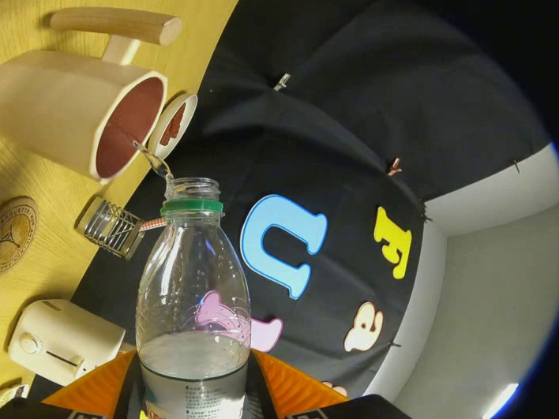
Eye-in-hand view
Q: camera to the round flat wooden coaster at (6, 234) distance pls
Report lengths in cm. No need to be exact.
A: 14 cm.
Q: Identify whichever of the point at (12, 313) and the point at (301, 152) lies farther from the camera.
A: The point at (301, 152).
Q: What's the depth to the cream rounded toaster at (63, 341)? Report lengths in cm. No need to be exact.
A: 20 cm.
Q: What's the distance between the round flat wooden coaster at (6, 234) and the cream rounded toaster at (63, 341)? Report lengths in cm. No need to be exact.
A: 18 cm.
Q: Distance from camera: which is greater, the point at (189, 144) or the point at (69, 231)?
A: The point at (189, 144).
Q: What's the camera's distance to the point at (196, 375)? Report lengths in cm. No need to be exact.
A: 8 cm.
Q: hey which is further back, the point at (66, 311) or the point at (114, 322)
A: The point at (114, 322).
